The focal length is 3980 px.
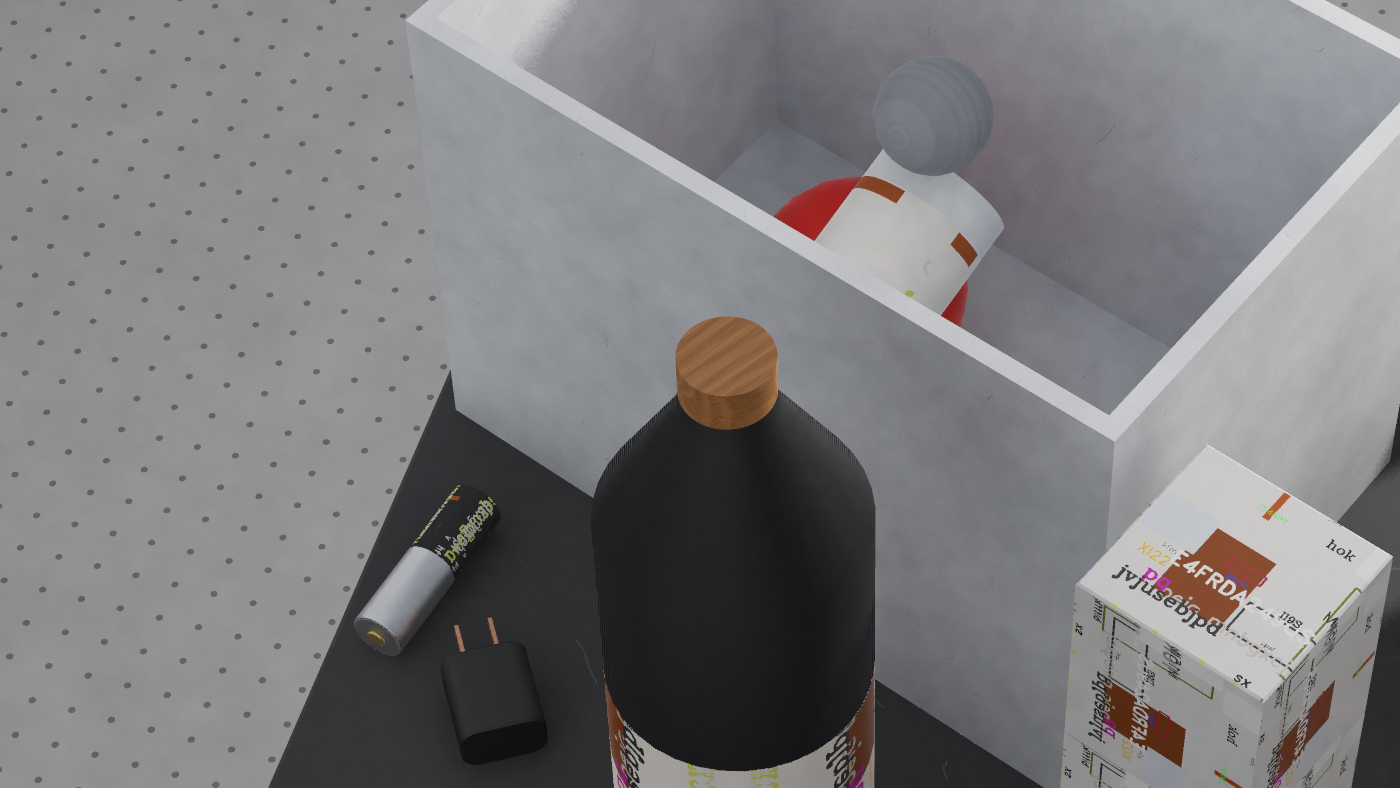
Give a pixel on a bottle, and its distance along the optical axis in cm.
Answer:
(736, 584), 119.3 cm

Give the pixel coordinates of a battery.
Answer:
[427,570]

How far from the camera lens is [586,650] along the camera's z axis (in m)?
1.479

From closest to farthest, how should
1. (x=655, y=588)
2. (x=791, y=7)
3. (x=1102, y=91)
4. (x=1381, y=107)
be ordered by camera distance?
1. (x=655, y=588)
2. (x=1381, y=107)
3. (x=1102, y=91)
4. (x=791, y=7)

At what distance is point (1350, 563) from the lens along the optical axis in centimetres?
123.0

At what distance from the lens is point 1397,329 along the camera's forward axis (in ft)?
4.731

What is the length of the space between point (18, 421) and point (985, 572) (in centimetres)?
136.3

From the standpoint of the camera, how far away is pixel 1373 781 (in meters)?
1.433

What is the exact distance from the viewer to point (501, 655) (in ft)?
4.760

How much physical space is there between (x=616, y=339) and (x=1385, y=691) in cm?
31.0

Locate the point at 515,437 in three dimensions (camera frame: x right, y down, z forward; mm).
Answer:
(-71, 17, 1532)

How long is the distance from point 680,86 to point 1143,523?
0.377 metres

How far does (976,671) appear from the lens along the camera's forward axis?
1.412m

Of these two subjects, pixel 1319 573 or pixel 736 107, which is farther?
pixel 736 107

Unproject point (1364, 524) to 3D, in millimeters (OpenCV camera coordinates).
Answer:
(251, 49, 1503)

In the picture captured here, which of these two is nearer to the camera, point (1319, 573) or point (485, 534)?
point (1319, 573)

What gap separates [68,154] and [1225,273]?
4.634 ft

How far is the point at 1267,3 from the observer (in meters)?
1.379

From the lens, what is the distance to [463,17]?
139.3 cm
